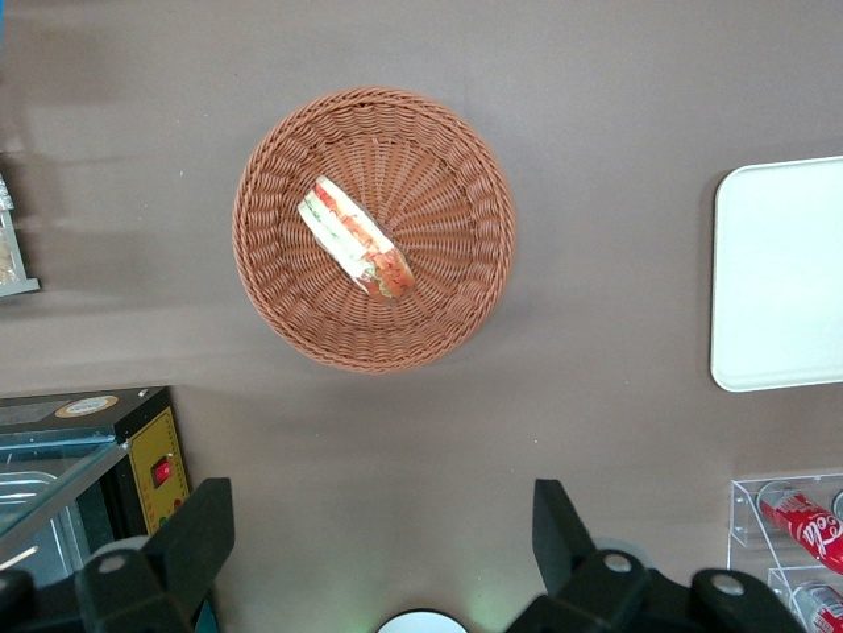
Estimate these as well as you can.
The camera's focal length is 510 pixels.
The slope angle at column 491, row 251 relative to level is 53 degrees.
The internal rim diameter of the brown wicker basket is 10.9 inches.
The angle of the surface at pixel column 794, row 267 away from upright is 90 degrees.
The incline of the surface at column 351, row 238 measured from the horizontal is 46 degrees.
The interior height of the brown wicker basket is 2.0 inches.
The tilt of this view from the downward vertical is 12 degrees.
